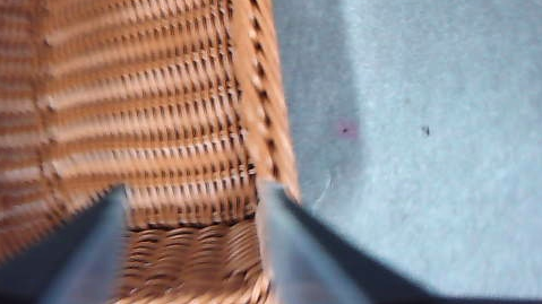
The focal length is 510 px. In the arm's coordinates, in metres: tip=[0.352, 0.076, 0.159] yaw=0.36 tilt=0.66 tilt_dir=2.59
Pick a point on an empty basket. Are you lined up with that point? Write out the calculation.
Empty basket: at (252, 64)
Going straight down, the gripper lands at: (202, 195)
Offset right in the picture: about -0.011 m (measured parallel to the ground, though from here the point appears right of the landing spot)
Offset up in the picture: about 0.049 m
Picture right, in the arm's axes = (cos(yaw), sin(yaw)) = (cos(0.36), sin(0.36)) = (0.936, 0.352)
Picture up, in the arm's axes = (-sin(yaw), cos(yaw)) = (-0.352, 0.936)
Move = offset right * picture right + offset up * picture up = -0.011 * (0.936, 0.352) + 0.049 * (-0.352, 0.936) = (-0.028, 0.042) m
New position = tip + move = (0.352, 0.076) + (-0.028, 0.042) = (0.324, 0.118) m
Distance to move = sqrt((-0.028)^2 + 0.042^2) = 0.050 m
Lined up (within 0.02 m)? 0.050 >= 0.02, so no
